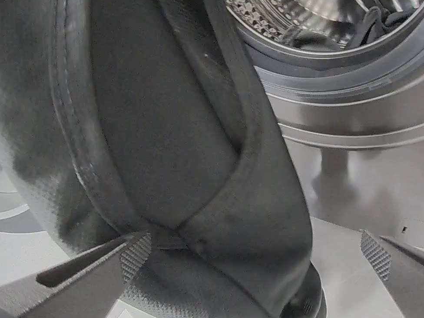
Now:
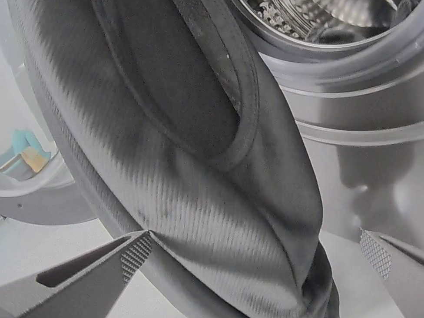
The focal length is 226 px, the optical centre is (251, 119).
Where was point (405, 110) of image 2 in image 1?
[373, 122]
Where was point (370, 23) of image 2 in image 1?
[336, 15]
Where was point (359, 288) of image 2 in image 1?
[327, 257]
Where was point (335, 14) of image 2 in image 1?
[302, 1]
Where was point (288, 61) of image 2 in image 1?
[272, 71]
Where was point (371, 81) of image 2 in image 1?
[347, 97]
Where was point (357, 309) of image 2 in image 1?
[327, 275]
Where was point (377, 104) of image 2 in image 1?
[350, 115]
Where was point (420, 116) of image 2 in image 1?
[385, 128]
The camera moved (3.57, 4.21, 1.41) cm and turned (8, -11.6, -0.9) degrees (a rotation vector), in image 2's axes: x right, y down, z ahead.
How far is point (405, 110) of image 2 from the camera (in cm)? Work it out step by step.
In image 1: (373, 122)
Lens distortion: too large to triangulate
Depth ≈ 17.3 cm
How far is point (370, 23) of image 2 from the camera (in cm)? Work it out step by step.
In image 1: (336, 15)
Lens distortion: too large to triangulate
Depth ≈ 40.8 cm
